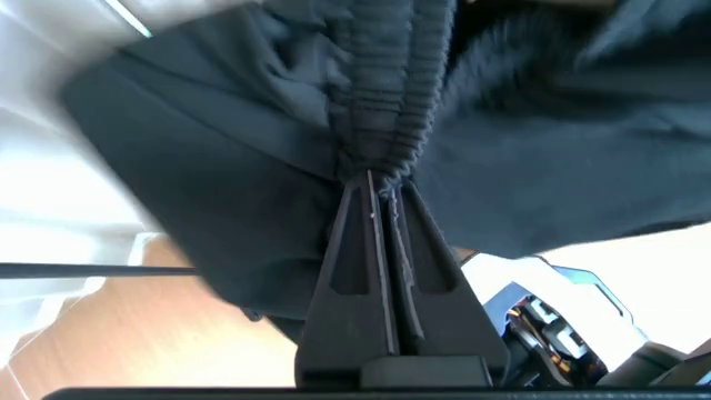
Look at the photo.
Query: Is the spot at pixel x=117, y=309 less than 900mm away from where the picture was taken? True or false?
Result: false
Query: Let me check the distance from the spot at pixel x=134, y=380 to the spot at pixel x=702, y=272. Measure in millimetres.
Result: 1760
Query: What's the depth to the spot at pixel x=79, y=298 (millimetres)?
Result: 1215
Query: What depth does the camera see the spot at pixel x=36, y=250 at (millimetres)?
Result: 866
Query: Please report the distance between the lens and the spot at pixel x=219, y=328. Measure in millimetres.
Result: 1148
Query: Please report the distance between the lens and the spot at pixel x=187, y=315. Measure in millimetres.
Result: 1169
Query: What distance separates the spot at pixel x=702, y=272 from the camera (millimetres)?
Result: 1050
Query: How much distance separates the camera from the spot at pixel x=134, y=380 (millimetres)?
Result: 1142
